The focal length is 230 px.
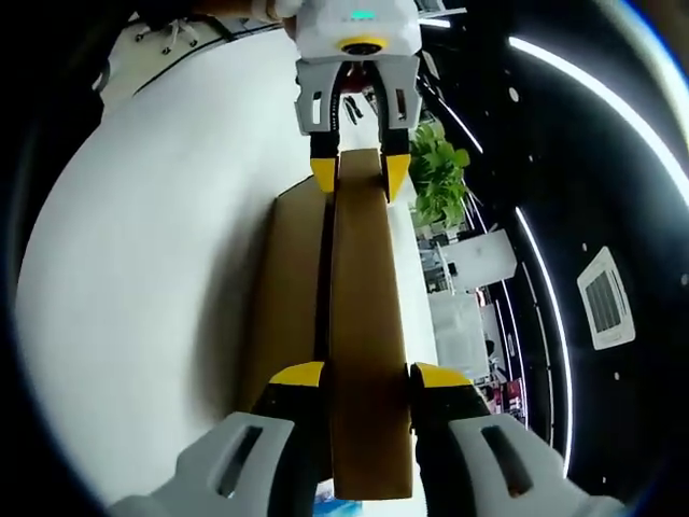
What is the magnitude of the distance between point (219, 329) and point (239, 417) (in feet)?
0.45

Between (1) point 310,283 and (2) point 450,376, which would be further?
(1) point 310,283

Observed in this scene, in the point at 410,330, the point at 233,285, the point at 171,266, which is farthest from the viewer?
the point at 410,330

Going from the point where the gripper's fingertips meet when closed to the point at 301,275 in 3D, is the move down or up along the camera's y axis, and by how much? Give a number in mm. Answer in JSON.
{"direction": "up", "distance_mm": 46}

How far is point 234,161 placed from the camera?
0.22 meters

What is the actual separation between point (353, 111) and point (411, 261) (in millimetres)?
694

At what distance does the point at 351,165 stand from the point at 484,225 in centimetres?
605.3

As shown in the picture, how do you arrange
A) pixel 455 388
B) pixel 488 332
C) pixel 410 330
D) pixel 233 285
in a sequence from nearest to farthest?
pixel 455 388 < pixel 233 285 < pixel 410 330 < pixel 488 332

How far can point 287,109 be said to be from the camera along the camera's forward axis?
362 millimetres

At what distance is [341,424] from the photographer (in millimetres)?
91

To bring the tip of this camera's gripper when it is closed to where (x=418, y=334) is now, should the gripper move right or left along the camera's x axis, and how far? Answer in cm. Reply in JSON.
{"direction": "right", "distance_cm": 18.5}

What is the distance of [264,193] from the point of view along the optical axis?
261 mm

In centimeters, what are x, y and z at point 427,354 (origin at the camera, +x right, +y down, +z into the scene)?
(25.5, 34.6, 78.0)

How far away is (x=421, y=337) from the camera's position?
0.76m

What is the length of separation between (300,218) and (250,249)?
6.6 cm

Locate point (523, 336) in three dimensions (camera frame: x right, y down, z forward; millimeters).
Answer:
(4057, 1829, 4352)

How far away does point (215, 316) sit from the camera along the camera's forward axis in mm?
164

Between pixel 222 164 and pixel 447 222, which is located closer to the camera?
pixel 222 164

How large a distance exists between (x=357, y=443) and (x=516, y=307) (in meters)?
6.14

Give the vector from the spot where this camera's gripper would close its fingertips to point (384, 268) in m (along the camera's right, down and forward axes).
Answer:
(0.004, -0.052, 0.014)

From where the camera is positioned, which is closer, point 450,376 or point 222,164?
point 450,376

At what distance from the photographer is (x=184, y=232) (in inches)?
6.02

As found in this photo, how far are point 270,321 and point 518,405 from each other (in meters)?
3.64

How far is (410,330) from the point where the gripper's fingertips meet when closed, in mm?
571

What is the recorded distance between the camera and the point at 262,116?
0.933ft

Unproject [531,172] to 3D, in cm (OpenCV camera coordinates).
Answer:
(276.1, -145.4, 268.2)

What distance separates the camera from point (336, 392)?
102 mm
